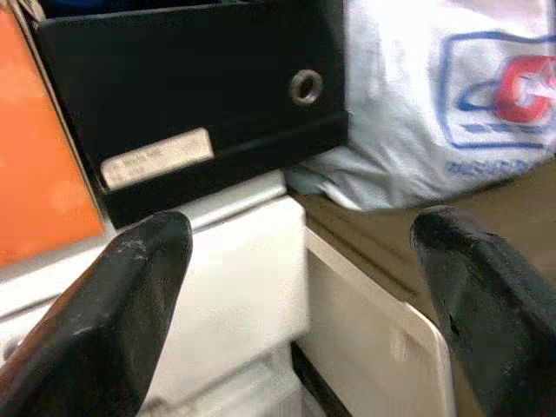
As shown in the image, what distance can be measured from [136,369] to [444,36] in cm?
34.0

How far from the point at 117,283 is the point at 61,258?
207mm

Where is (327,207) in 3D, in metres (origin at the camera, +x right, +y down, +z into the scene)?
(0.047, -0.002, 0.344)

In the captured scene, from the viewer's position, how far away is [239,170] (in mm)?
268

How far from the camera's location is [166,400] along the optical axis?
12.72 inches

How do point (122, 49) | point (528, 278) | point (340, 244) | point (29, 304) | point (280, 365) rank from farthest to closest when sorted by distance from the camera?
1. point (280, 365)
2. point (340, 244)
3. point (29, 304)
4. point (122, 49)
5. point (528, 278)

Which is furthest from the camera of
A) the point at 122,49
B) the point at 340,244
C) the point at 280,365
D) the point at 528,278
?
the point at 280,365

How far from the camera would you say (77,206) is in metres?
0.218

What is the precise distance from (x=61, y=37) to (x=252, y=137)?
0.128 m

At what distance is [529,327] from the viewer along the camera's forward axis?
0.187 feet

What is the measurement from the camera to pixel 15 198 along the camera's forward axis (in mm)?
200

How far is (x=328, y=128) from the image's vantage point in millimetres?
293

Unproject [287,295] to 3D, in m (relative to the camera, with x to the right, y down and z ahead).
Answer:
(0.007, 0.084, 0.341)

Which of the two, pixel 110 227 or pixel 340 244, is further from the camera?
pixel 340 244

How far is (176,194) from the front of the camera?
24.9cm

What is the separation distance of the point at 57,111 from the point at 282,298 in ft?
0.781

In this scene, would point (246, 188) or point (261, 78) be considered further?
point (246, 188)

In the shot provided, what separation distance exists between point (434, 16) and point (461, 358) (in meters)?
0.316

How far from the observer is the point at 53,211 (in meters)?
0.213

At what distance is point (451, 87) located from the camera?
308mm

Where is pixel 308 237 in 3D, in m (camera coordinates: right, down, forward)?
(0.026, 0.025, 0.312)

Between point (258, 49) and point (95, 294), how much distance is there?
0.212 m

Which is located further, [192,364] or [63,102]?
[192,364]
